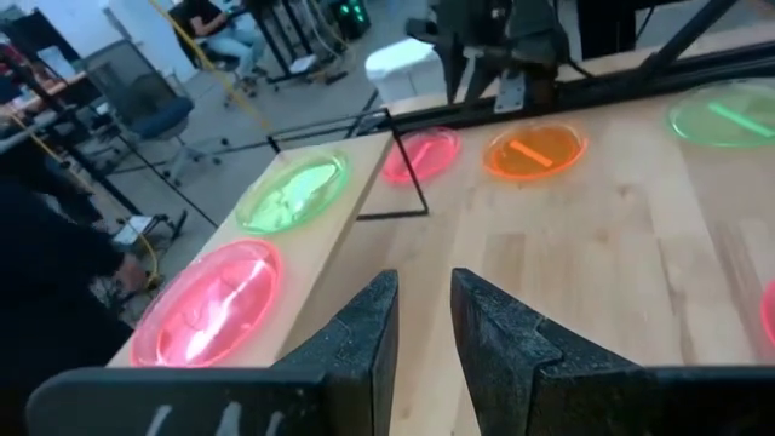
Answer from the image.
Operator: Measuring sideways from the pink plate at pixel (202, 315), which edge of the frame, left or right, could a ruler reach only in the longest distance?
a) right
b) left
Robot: a
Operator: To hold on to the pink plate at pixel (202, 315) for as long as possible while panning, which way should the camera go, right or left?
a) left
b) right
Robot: a
